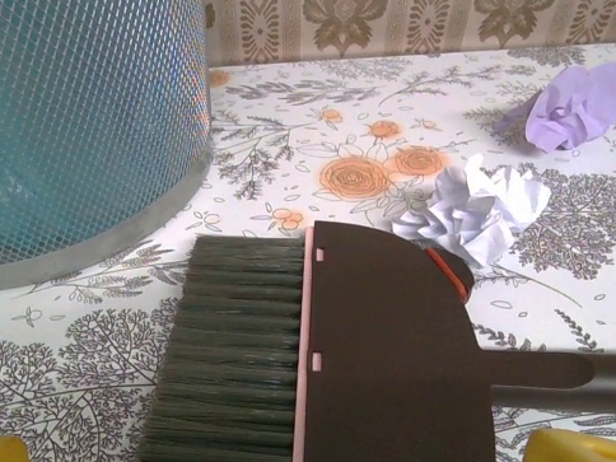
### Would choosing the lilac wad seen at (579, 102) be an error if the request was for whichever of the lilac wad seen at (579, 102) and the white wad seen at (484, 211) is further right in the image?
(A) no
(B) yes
A

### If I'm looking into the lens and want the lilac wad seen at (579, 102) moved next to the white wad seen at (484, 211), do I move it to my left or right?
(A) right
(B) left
A

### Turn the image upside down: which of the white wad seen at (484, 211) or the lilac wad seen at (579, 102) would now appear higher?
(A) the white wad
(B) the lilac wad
A

